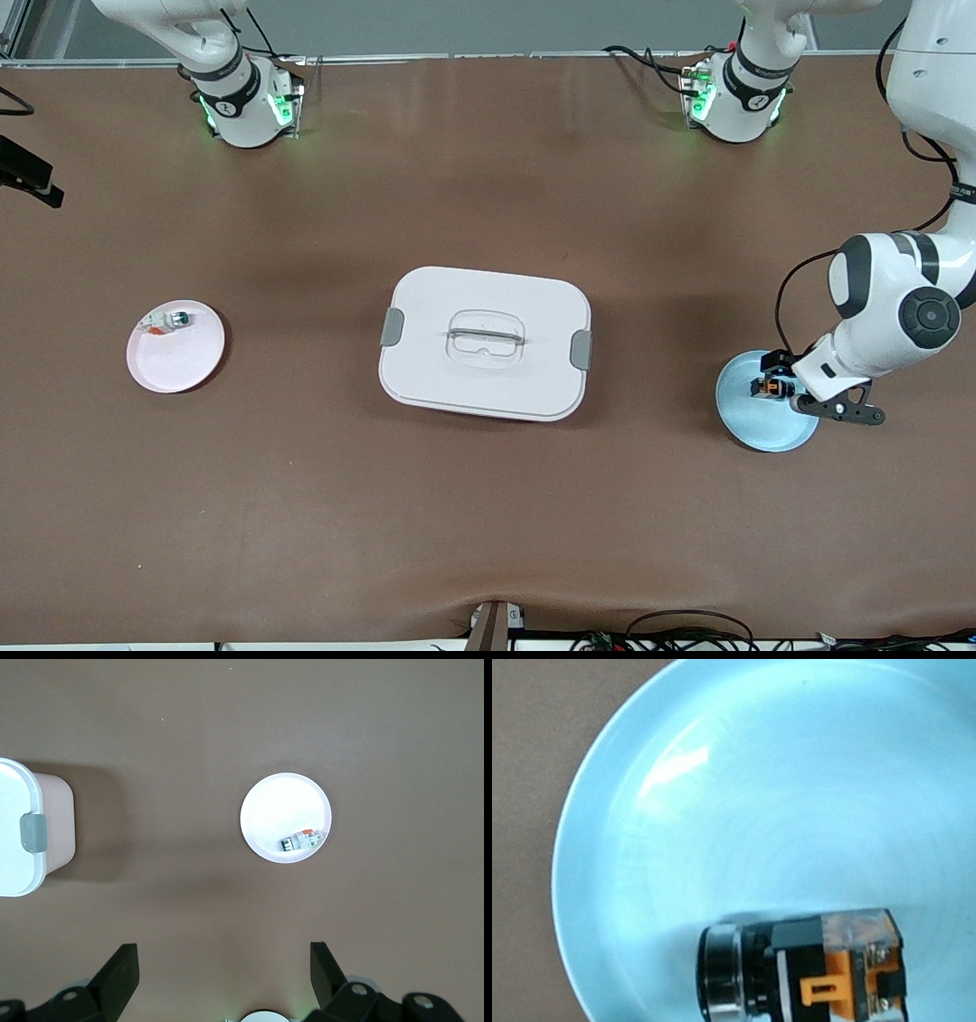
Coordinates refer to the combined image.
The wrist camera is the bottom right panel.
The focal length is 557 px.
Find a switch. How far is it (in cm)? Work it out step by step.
Location: (804, 975)
Edge pixels: (696, 982), (902, 966)
Size in the image = sqrt((902 - 696)**2 + (982 - 966)**2) = 207 px
Actual size ~ 6.6 cm
Depth = focal length * actual size / size in the image = 557 * 6.6 / 207 = 17.8 cm
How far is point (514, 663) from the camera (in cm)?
19.1
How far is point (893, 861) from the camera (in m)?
0.196
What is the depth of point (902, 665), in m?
0.175
